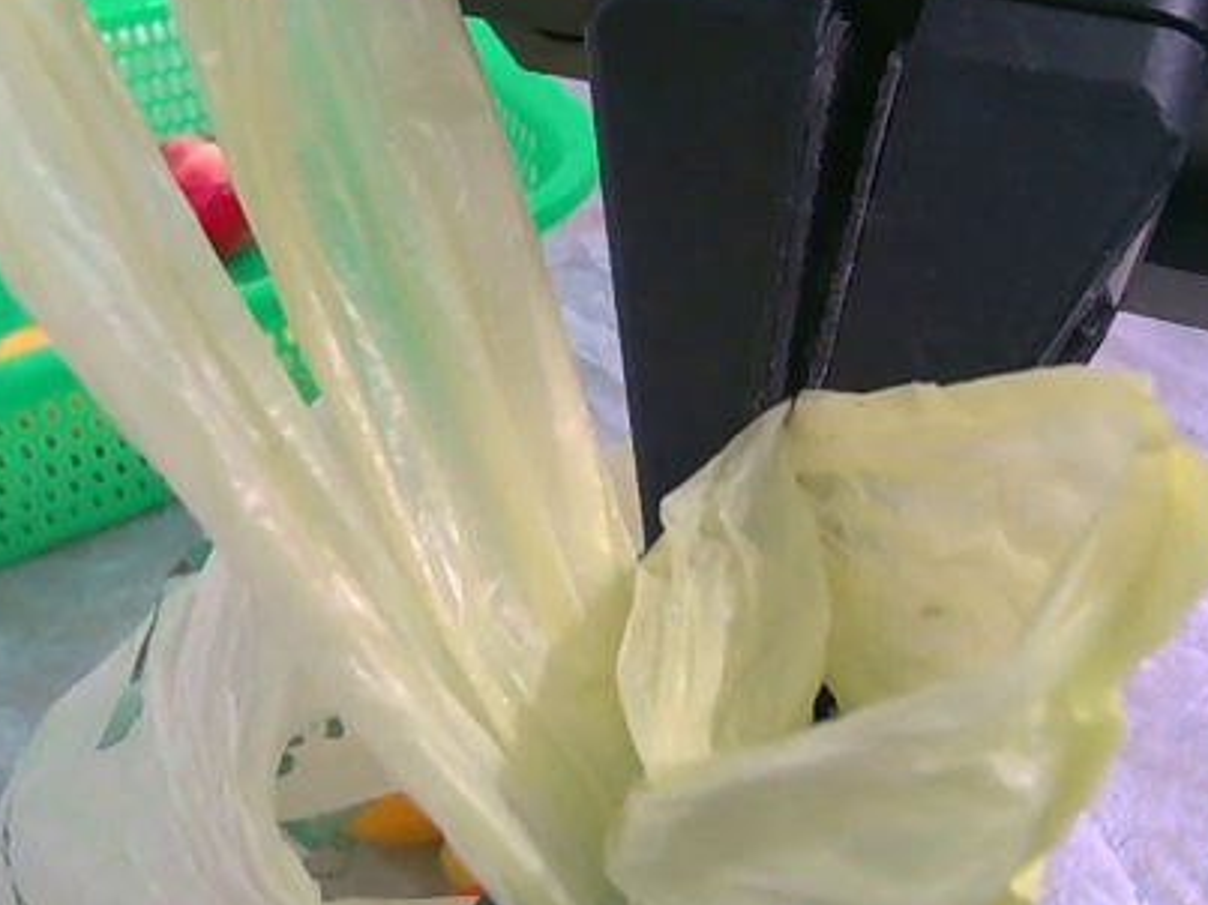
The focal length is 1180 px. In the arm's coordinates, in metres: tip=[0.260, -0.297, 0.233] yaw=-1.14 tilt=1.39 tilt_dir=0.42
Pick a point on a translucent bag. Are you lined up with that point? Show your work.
Translucent bag: pixel (675, 861)
Where the gripper would land, going straight down: (732, 748)
Error right in the picture ≈ -0.004 m
Error up in the picture ≈ -0.021 m
Picture right, in the arm's axes = (cos(yaw), sin(yaw)) = (cos(-1.14), sin(-1.14)) = (0.418, -0.909)
Picture up, in the arm's axes = (-sin(yaw), cos(yaw)) = (0.909, 0.418)
Move = error right × picture right + error up × picture up = -0.004 × (0.418, -0.909) + (-0.021) × (0.909, 0.418) = (-0.021, -0.005) m
Goal = tip + move = (0.260, -0.297) + (-0.021, -0.005) = (0.239, -0.302) m
Distance to move = √((-0.021)² + (-0.005)²) = 0.022 m
Lined up (within 0.02 m)? 0.022 ≥ 0.02, so no
